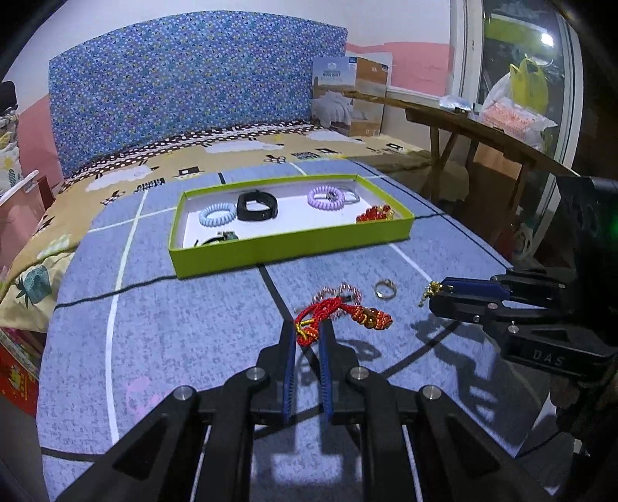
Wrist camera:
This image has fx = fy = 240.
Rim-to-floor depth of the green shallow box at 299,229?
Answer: about 3.1cm
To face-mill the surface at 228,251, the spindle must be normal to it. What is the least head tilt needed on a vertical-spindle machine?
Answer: about 90 degrees
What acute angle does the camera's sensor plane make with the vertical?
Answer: about 37 degrees
